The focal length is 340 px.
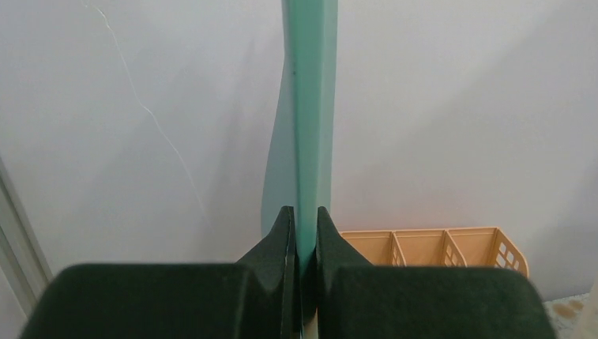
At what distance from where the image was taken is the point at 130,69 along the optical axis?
377 millimetres

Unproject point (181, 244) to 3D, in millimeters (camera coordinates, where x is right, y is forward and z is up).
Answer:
(-165, 483, -105)

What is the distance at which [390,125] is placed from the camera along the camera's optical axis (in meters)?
0.47

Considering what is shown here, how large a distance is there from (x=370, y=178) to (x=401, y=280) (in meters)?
0.48

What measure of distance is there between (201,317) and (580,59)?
2.133 ft

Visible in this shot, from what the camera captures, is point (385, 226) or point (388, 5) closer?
point (388, 5)

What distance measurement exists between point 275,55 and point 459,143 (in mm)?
307

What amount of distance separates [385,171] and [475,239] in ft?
0.57

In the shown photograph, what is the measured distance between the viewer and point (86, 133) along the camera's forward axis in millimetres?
396

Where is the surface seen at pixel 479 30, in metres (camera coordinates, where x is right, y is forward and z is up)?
(0.240, 0.437, 0.185)

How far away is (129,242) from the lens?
0.47 meters

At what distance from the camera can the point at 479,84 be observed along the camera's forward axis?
47.0 cm

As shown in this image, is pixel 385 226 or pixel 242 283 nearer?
pixel 242 283

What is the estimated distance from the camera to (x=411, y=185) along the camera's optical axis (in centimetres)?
52.0

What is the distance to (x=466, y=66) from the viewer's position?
0.46m

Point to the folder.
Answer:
(308, 92)

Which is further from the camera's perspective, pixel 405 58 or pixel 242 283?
pixel 405 58

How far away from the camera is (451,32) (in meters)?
0.43
